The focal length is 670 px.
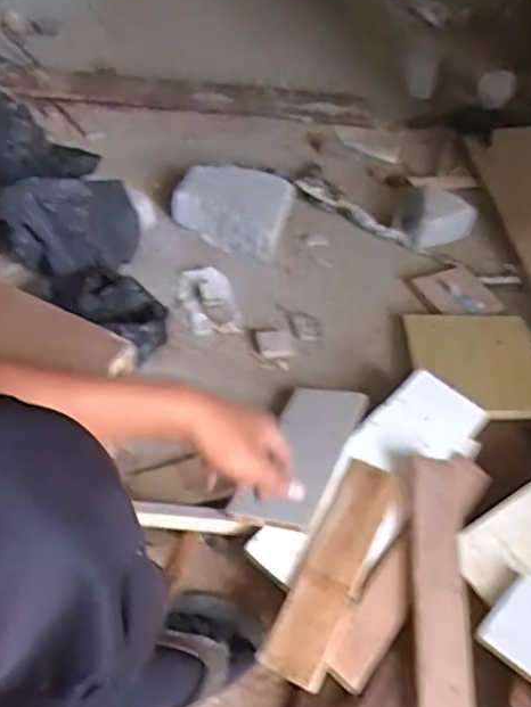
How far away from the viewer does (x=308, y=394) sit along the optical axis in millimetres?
968

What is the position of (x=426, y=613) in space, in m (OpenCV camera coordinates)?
(0.183, 0.296, 0.756)

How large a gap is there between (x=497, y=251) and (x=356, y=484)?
0.672 metres

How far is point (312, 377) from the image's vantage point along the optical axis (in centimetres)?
104.6

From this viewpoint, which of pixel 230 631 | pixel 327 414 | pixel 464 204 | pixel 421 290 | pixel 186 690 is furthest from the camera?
pixel 464 204

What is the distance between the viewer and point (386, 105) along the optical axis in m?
1.656

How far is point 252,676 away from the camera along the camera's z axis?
0.741m

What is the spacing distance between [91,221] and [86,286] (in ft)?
0.330

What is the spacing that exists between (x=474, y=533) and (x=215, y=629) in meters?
0.339

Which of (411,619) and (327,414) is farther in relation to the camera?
(327,414)

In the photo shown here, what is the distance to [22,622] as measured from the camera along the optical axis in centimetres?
26.8

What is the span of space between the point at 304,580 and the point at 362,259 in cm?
69.6

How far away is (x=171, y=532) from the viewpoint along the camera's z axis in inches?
31.48

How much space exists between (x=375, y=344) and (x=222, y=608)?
0.547 meters

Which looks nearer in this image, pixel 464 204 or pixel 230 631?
pixel 230 631

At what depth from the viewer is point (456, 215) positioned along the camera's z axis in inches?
52.82

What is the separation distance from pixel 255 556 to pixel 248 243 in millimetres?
610

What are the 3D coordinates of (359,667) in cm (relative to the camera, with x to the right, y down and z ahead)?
(10.1, 34.0, 71.6)

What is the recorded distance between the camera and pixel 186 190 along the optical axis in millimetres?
1208

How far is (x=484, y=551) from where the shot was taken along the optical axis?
814mm

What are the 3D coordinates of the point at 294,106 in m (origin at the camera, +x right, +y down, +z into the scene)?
(0.067, -0.576, 1.580)

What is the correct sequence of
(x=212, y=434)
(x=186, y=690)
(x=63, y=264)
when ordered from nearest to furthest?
(x=212, y=434)
(x=186, y=690)
(x=63, y=264)

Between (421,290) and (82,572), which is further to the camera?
(421,290)
